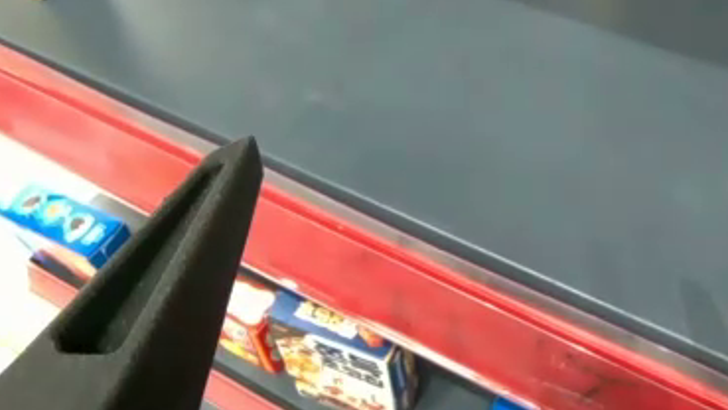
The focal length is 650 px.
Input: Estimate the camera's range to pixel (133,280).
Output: about 9.6 centimetres
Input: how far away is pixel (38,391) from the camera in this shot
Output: about 7.8 centimetres
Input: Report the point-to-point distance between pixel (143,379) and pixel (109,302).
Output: about 1.4 centimetres
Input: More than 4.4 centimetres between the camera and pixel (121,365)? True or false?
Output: true
